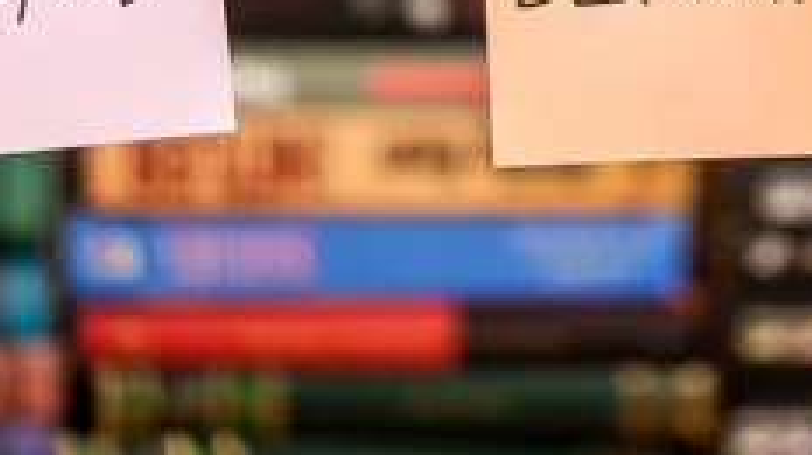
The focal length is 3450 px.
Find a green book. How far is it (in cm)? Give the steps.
Location: (418, 400)
Edge pixels: (96, 400), (712, 400)
Span in pixels = 712 − 96 = 616 px
Real span ≈ 19.2 cm
Depth = focal length × real span ÷ span in pixels = 3450 × 19.2 ÷ 616 = 107.5 cm
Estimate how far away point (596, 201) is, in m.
1.073
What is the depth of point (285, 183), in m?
1.073
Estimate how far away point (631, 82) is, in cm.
69.2
